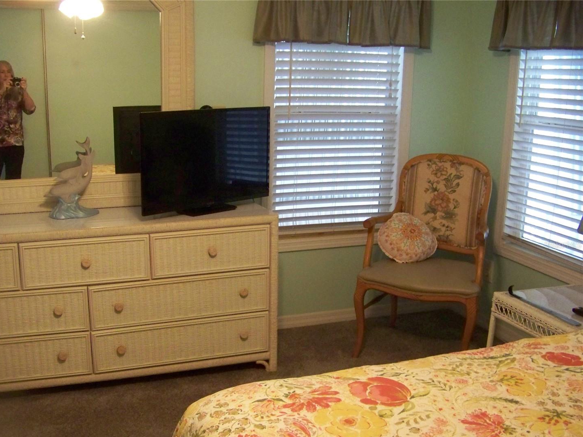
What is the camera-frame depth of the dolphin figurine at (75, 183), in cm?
298.5
